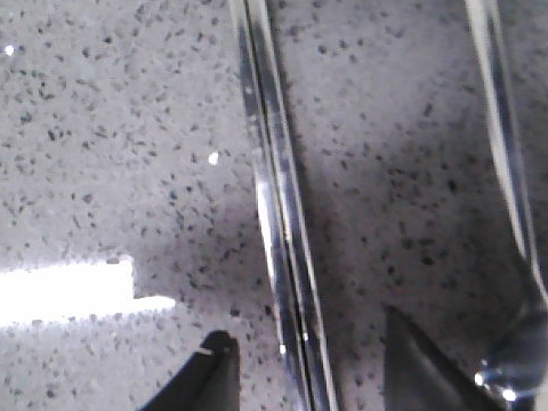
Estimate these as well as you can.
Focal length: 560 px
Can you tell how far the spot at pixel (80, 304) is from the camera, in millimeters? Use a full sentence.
The camera is separated from the spot at pixel (80, 304) by 153 millimeters.
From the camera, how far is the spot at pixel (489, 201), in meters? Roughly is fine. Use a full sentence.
From where the picture was taken, the spot at pixel (489, 201) is about 0.14 meters away.
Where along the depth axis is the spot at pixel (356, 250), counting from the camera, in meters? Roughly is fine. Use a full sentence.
The spot at pixel (356, 250) sits 0.15 meters from the camera.
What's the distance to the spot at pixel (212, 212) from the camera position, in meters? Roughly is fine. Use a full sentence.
Along the camera's viewing axis, the spot at pixel (212, 212) is 0.15 meters out.
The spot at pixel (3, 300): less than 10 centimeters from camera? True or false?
false
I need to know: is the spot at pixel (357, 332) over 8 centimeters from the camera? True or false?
true
